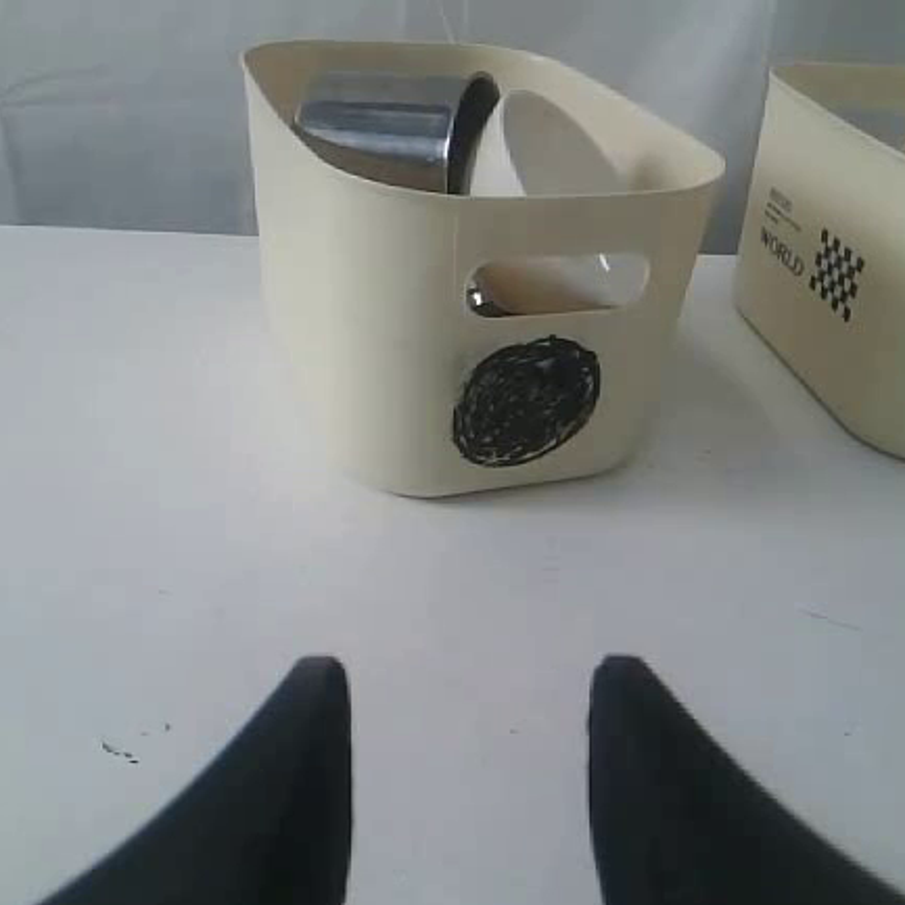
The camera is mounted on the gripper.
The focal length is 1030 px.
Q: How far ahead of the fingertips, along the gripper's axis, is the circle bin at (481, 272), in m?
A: Roughly 0.311 meters ahead of the tips.
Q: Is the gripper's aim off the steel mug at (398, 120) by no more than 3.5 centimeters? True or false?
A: false
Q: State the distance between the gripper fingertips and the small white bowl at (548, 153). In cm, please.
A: About 34.9 centimeters.
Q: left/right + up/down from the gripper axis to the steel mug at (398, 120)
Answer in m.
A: Move the gripper 0.026 meters left and 0.052 meters up.
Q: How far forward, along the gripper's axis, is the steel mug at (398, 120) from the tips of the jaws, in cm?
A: Roughly 34.2 centimeters ahead of the tips.
